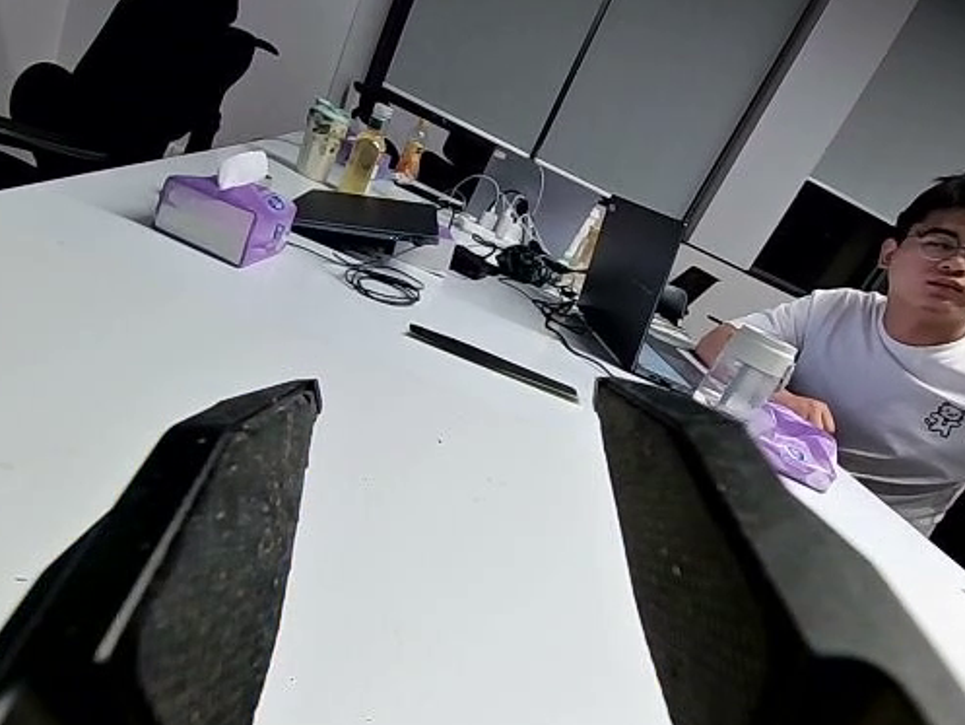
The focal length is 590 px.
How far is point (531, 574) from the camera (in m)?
0.34
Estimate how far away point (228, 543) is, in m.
0.07
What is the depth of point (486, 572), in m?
0.33
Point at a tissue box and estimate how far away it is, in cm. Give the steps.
Location: (241, 222)
Edge pixels: (210, 251), (234, 187)
Apparent span = sqrt((234 - 210)**2 + (251 - 187)**2) = 68 px
Real span ~ 6.4 cm
Distance from the camera = focal length * real span / apparent span = 590 * 6.4 / 68 = 55.5 cm
